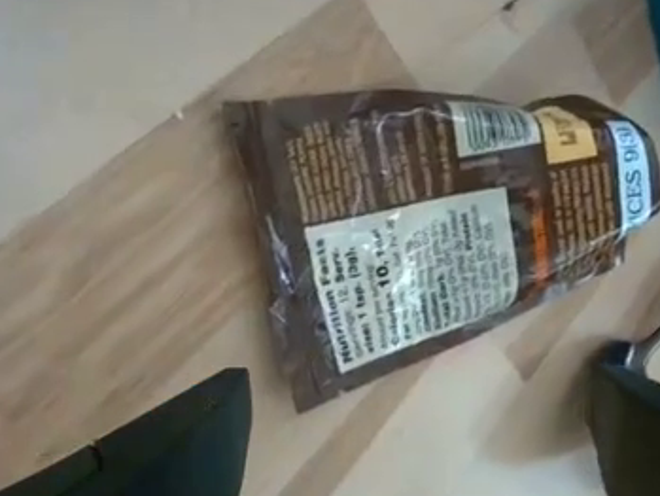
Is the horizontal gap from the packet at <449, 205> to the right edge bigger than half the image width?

No

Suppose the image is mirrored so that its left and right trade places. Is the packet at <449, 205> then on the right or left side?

Left

